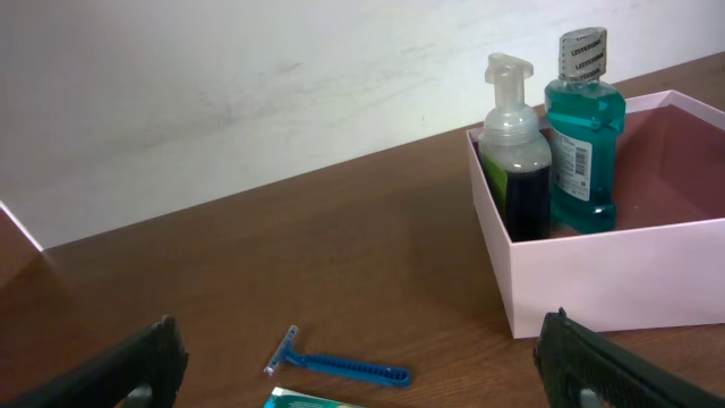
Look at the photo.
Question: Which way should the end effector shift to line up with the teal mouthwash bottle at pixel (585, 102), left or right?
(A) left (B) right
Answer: B

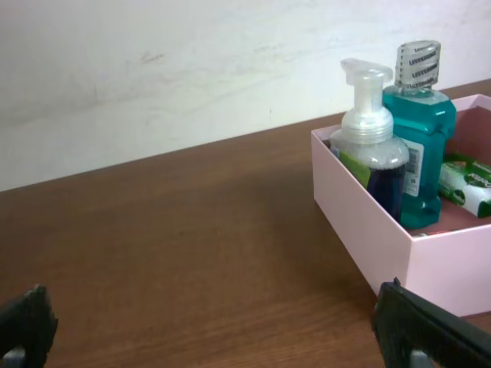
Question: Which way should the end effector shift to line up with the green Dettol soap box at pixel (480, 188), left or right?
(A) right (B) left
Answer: A

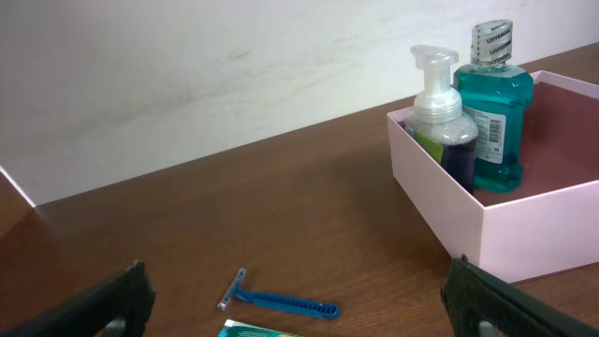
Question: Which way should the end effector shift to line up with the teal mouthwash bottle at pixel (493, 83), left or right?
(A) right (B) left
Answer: A

